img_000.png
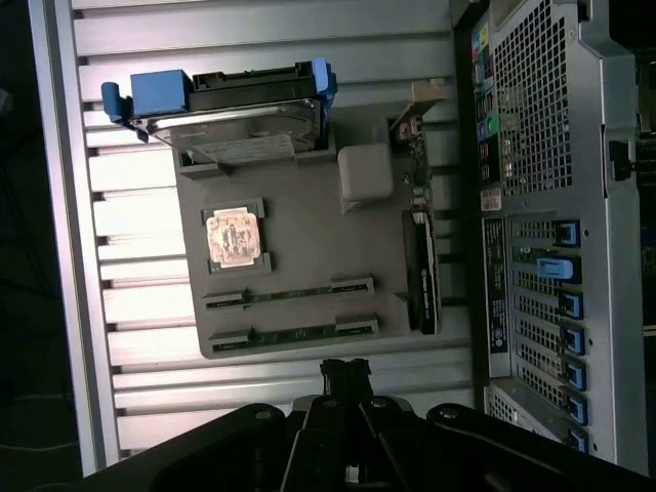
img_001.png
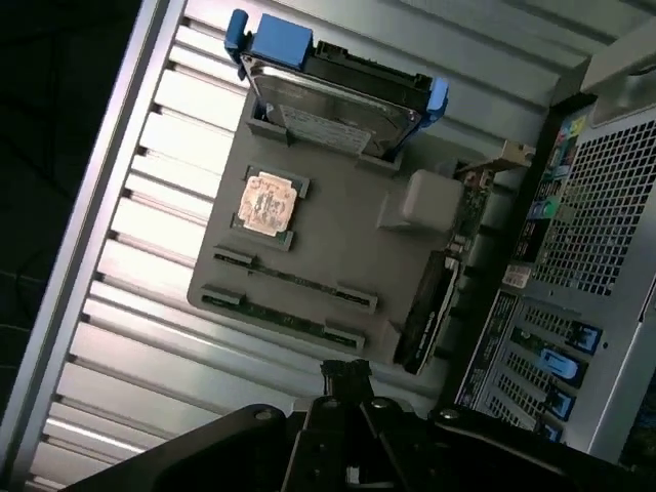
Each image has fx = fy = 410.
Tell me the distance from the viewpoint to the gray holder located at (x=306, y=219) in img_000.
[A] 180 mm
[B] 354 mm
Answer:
B
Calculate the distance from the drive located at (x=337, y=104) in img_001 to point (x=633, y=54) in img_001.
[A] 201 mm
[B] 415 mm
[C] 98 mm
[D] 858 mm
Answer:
A
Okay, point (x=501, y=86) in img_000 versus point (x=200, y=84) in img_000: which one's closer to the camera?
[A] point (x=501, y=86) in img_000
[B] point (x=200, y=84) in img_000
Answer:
B
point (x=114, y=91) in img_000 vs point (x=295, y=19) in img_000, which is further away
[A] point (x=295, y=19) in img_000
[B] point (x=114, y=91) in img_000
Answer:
A
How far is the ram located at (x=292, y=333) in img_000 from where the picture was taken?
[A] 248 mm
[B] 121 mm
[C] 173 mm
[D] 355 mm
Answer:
D
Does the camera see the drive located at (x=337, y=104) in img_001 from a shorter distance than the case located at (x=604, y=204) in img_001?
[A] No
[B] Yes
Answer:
B
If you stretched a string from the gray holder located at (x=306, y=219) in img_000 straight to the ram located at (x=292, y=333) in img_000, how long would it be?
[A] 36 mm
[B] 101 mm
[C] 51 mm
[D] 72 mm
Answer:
B
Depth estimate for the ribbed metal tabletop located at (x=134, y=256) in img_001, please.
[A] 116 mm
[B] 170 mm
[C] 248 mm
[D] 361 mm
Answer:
D
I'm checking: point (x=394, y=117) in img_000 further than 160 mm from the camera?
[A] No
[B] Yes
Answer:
B
